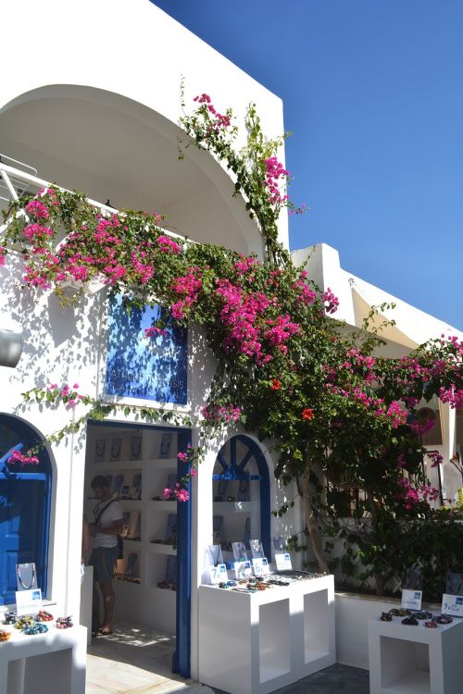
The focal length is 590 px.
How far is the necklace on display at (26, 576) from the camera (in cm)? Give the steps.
Opposite edges: (26, 562), (26, 590)
True size ≈ 25.9 cm
Apparent size = 590 - 562 = 28 px
Depth = focal length · true size / apparent size = 590 · 25.9 / 28 = 545.8 cm
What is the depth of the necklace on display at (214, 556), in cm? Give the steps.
Opposite edges: (212, 544), (216, 566)
True size ≈ 26.7 cm
Apparent size = √((216 - 212)² + (566 - 544)²) = 22 px
Depth = focal length · true size / apparent size = 590 · 26.7 / 22 = 716.0 cm
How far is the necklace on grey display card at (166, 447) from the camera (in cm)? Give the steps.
Opposite edges: (167, 433), (164, 458)
True size ≈ 41.1 cm
Apparent size = √((167 - 164)² + (458 - 433)²) = 25 px
Depth = focal length · true size / apparent size = 590 · 41.1 / 25 = 970.0 cm
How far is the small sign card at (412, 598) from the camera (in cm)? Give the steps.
Opposite edges: (411, 589), (411, 610)
True size ≈ 23.8 cm
Apparent size = 610 - 589 = 21 px
Depth = focal length · true size / apparent size = 590 · 23.8 / 21 = 668.7 cm
